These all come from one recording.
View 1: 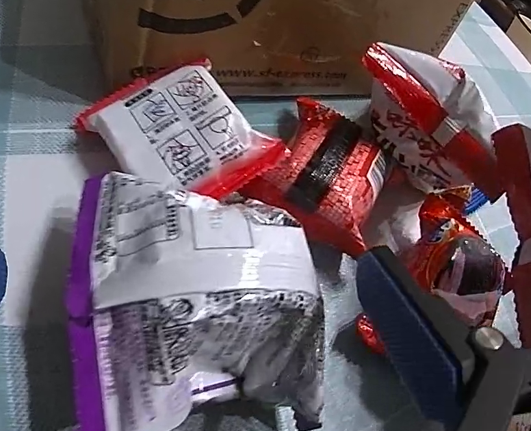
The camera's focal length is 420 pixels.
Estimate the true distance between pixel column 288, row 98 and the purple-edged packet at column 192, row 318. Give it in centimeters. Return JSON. {"result_cm": 19.8}
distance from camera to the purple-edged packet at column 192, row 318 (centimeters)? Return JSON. {"result_cm": 12.7}
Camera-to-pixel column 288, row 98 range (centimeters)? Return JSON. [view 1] {"result_cm": 28.6}
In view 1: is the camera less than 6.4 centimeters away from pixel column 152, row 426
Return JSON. {"result": false}
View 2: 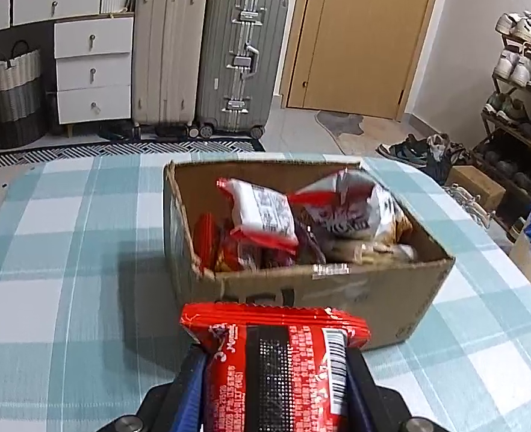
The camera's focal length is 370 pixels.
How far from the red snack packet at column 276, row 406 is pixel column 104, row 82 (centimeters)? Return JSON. {"result_cm": 206.9}
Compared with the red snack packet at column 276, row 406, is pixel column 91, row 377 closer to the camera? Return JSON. {"result": false}
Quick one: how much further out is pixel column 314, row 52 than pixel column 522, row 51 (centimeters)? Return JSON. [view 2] {"result_cm": 102.5}
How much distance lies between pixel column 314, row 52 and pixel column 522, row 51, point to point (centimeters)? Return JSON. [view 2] {"result_cm": 158.6}
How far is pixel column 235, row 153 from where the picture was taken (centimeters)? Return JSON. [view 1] {"result_cm": 19.4}
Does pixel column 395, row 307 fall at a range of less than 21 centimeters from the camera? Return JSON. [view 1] {"result": true}
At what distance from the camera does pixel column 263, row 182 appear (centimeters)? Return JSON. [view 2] {"result_cm": 40.8}
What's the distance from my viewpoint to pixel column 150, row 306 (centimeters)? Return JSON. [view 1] {"result_cm": 12.6}
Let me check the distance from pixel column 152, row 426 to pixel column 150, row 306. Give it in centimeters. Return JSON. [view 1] {"result_cm": 4.2}
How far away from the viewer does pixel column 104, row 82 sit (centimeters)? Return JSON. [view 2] {"result_cm": 179.2}
